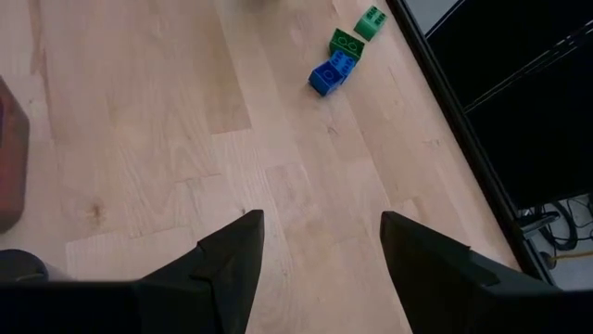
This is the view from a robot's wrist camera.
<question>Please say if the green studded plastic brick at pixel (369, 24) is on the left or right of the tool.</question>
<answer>right</answer>
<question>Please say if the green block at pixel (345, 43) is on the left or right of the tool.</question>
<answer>right</answer>
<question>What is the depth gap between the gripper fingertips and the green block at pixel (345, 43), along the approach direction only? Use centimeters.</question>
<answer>35.8 centimeters</answer>
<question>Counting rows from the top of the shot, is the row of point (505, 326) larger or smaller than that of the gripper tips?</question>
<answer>larger</answer>
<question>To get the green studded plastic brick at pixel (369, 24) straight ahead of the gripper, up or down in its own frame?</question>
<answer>up</answer>
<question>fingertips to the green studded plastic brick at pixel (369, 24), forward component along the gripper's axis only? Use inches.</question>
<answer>16.0 inches</answer>
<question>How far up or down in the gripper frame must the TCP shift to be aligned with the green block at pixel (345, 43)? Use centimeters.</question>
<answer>up 7.4 centimeters</answer>
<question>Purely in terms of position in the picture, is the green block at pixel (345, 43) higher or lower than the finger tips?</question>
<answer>higher</answer>
